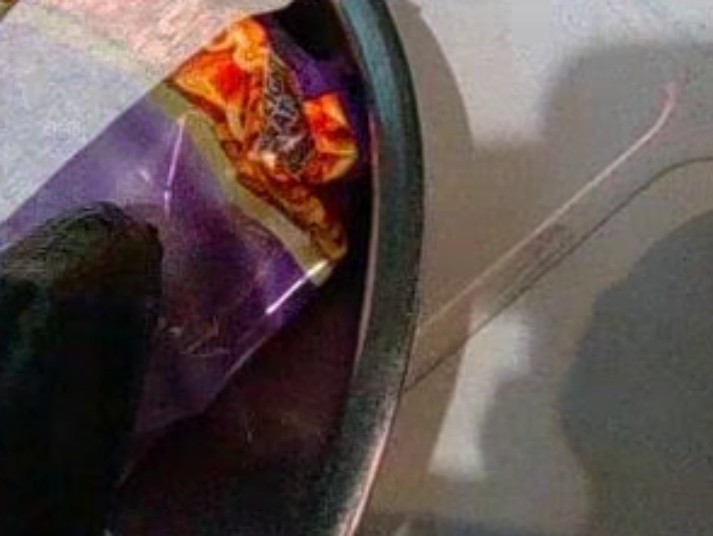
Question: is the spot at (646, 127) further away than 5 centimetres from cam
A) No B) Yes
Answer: B

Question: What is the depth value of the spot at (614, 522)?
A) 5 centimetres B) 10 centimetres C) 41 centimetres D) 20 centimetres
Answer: B

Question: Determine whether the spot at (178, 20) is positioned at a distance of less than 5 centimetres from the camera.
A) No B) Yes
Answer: A

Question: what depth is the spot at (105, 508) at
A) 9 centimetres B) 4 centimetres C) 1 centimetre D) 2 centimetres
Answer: A

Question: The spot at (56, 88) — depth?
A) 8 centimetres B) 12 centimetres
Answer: B

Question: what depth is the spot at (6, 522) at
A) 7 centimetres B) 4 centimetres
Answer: A

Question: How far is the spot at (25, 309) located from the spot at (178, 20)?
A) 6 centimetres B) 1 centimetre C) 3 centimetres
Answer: A

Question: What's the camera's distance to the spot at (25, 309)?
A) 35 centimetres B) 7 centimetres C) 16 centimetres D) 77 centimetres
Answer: B

